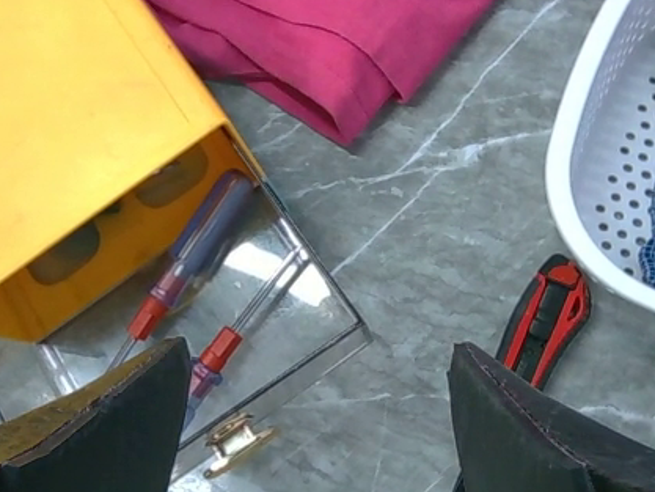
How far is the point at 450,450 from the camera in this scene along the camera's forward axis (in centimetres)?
36.8

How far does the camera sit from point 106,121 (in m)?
0.296

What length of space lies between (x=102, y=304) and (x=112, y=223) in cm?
4.6

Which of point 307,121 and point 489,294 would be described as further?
point 307,121

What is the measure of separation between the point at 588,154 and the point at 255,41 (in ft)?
0.770

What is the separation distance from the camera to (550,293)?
36.6 cm

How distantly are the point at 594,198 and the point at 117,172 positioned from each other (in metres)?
0.285

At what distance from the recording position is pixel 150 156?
0.286 metres

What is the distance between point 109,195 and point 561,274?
0.259m

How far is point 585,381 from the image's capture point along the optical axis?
0.366 meters

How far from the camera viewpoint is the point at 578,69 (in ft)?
1.079

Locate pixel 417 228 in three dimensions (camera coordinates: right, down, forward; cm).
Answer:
(5.9, -1.1, 40.9)

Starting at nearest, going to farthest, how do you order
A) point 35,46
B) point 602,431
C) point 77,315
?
point 602,431
point 35,46
point 77,315

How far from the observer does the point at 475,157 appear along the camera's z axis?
0.416 meters

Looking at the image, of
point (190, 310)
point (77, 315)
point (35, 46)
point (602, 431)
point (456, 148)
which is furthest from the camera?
point (456, 148)

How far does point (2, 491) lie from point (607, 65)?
1.212 feet

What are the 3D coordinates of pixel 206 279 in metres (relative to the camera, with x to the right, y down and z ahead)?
(-0.074, 0.020, 0.379)

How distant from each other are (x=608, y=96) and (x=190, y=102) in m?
0.270

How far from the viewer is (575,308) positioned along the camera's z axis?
1.192 feet

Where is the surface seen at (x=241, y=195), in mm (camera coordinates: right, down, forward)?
(-47, -27, 337)

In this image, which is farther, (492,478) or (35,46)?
(35,46)

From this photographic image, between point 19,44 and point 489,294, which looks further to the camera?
point 489,294

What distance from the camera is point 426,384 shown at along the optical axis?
0.381 metres
